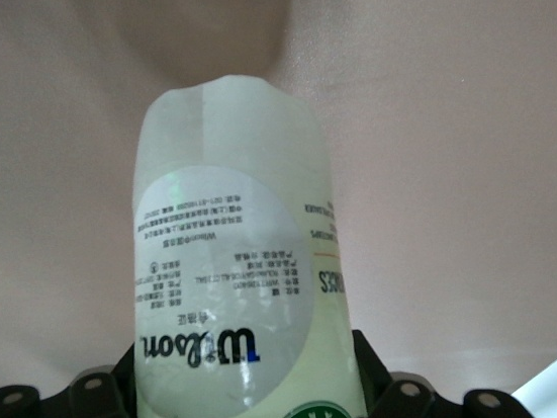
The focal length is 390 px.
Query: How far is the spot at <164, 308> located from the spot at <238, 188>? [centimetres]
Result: 3.9 centimeters
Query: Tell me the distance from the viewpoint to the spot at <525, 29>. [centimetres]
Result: 17.9 centimeters
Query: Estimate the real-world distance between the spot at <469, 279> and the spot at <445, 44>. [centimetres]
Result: 24.9 centimeters
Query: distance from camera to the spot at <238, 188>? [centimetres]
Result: 11.1 centimeters
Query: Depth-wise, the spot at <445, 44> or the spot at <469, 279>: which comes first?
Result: The spot at <445, 44>
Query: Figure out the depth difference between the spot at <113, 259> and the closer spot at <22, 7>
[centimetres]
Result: 14.1 centimeters
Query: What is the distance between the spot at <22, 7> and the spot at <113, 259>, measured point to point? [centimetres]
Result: 18.7 centimeters
